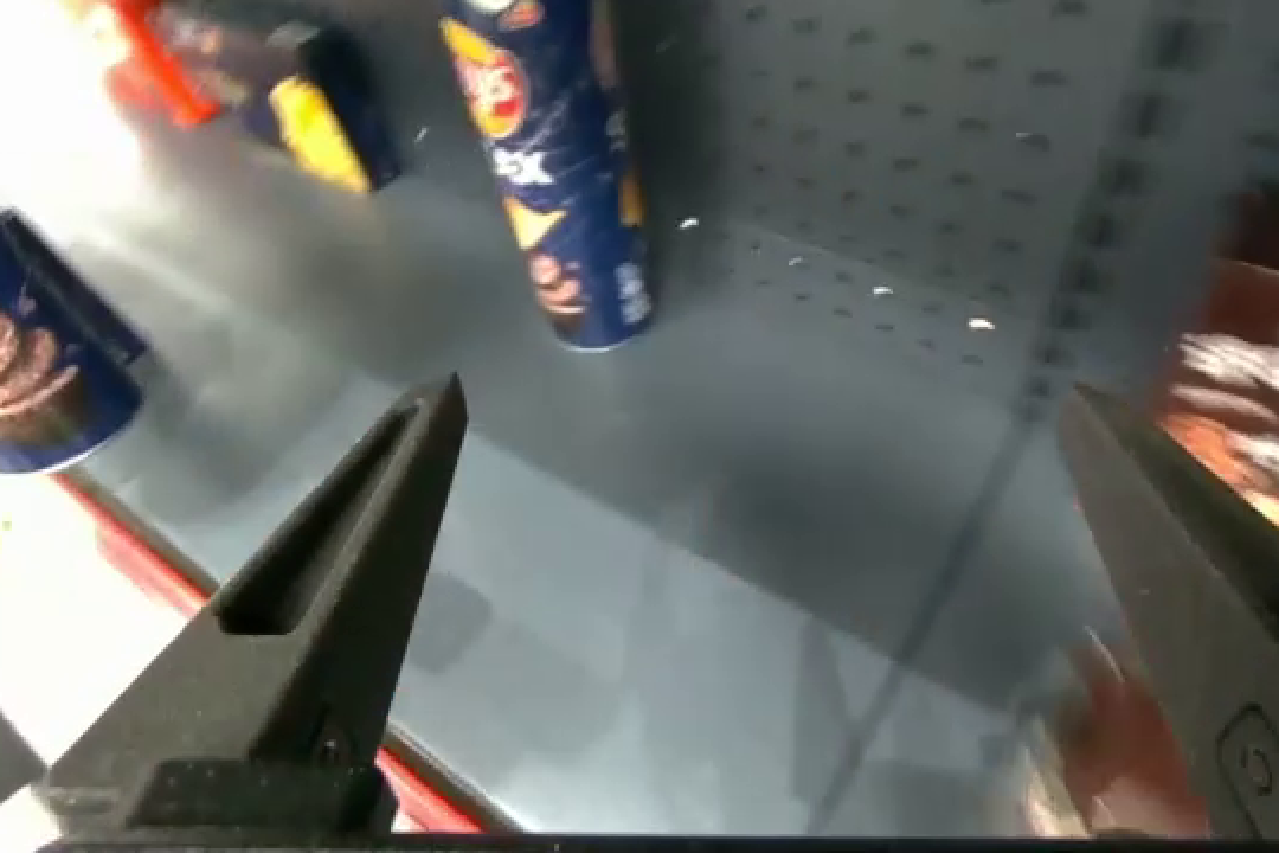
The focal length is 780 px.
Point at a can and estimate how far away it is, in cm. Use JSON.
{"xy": [531, 46], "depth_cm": 30.1}
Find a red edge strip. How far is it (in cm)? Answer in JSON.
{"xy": [126, 553], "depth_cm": 39.0}
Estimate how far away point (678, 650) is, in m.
0.339
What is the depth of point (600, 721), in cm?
32.3
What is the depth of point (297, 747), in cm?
7.1
